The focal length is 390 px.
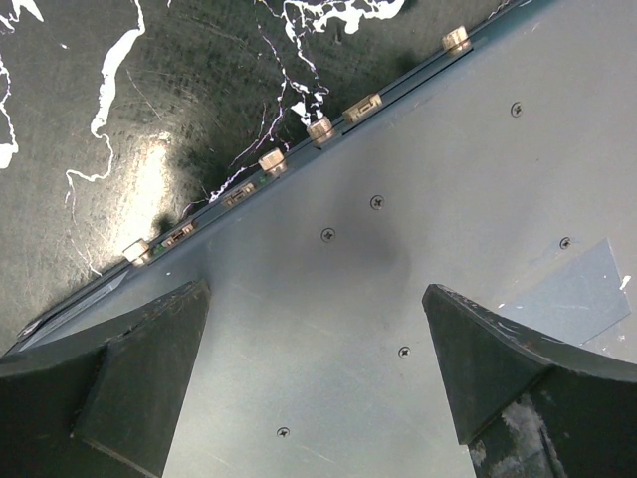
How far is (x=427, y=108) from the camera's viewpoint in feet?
0.48

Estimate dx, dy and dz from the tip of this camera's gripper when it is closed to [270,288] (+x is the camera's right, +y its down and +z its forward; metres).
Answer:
(-0.018, -0.001, 0.008)

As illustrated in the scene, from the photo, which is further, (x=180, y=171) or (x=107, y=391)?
(x=180, y=171)

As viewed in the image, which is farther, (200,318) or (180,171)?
(180,171)

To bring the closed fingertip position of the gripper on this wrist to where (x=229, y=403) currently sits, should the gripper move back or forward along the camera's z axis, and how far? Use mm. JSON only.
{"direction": "forward", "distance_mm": 20}

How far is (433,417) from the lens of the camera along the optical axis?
7.69 inches

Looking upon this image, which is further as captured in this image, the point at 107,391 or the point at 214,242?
the point at 214,242

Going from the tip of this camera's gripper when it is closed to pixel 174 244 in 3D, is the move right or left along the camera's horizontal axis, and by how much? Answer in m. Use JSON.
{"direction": "left", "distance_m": 0.056}

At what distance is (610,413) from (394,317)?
0.12 m

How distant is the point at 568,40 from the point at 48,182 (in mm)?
226

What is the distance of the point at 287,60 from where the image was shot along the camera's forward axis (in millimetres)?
175

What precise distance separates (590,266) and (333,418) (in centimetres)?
14.5

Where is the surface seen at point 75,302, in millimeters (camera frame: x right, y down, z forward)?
(-113, 27, 177)

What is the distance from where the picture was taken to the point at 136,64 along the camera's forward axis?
0.16 m

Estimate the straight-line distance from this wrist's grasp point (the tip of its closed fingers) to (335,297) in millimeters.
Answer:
18

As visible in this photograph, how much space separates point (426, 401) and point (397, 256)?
80mm

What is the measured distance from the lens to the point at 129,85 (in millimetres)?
166

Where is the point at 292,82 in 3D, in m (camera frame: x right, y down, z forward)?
(-0.013, -0.074, 0.178)

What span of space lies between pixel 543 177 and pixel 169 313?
0.16 meters

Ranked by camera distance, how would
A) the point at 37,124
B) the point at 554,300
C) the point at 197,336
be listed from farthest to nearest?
the point at 554,300, the point at 37,124, the point at 197,336

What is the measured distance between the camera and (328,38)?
175 mm

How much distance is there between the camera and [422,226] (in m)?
0.16

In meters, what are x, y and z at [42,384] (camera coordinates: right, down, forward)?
(-0.044, 0.022, 0.061)

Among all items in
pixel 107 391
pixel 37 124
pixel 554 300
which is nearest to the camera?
pixel 107 391

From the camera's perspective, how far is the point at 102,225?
0.592ft

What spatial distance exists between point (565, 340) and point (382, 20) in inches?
7.19

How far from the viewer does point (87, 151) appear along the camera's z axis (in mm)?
170
